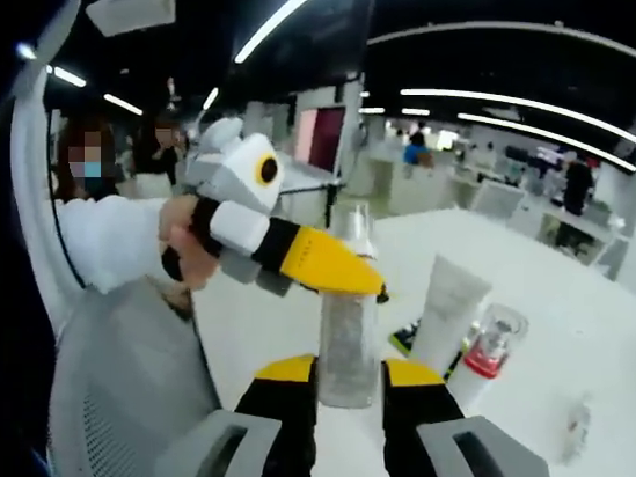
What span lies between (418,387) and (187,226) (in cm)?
16.9

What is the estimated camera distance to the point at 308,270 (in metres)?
0.117

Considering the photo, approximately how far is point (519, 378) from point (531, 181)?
389.0 cm

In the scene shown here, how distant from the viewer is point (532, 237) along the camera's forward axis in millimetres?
1666

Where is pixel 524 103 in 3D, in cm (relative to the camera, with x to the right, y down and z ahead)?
(344.0, -243.5, 262.1)

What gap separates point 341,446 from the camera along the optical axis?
190 millimetres

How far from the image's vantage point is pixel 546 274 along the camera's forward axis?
0.499 meters

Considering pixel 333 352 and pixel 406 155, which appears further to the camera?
pixel 406 155

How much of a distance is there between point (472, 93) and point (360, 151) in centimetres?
244.1

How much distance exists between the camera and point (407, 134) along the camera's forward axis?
4.021 meters

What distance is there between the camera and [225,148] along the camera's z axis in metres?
0.184

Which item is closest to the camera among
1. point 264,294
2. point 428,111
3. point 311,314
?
point 311,314

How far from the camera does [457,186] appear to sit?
2347mm

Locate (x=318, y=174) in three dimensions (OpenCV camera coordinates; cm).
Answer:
(-0.3, -21.3, 79.8)

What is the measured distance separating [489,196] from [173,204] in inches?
75.23

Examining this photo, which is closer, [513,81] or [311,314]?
[311,314]

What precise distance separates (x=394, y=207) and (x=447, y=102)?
2647 mm

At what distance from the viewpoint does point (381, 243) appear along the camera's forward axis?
665mm

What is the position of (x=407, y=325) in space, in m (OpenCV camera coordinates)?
(0.144, 0.145, 0.366)

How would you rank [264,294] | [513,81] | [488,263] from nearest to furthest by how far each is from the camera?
1. [264,294]
2. [488,263]
3. [513,81]

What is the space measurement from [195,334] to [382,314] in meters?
0.315

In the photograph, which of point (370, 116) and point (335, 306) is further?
point (370, 116)

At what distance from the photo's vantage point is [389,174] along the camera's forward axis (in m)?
3.560
